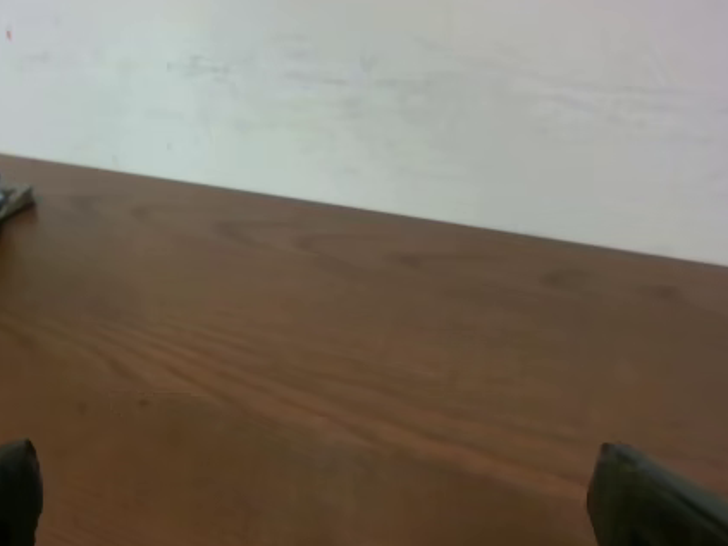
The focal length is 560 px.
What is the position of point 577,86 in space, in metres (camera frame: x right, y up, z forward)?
(0.194, 0.170, 0.532)

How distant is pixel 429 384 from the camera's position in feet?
1.258

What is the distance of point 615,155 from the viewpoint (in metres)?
0.548

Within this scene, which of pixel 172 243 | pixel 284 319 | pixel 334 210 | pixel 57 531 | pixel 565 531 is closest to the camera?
pixel 57 531

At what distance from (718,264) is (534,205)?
179mm

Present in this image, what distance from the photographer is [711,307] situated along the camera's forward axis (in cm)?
49.6

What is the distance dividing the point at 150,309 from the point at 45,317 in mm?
81

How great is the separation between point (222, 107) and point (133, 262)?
232 millimetres

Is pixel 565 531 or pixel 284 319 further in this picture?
pixel 284 319

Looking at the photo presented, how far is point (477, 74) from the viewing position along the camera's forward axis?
0.551 metres

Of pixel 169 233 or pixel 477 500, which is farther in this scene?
pixel 169 233

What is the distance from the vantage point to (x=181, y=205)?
0.631 meters

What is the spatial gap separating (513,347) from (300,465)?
19.6cm

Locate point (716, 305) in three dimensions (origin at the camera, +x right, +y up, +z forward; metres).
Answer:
(0.298, -0.028, 0.500)

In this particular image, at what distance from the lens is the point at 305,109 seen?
0.614 m

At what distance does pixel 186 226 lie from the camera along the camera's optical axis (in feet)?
1.918

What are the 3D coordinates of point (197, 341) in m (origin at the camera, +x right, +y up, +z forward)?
(-0.125, -0.051, 0.407)

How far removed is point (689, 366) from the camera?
1.385 ft

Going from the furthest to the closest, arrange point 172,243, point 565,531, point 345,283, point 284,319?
1. point 172,243
2. point 345,283
3. point 284,319
4. point 565,531

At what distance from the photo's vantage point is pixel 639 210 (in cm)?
56.4

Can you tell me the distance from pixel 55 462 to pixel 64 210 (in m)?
0.391

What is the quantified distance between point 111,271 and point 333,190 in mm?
266

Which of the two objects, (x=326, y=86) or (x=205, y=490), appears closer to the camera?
(x=205, y=490)
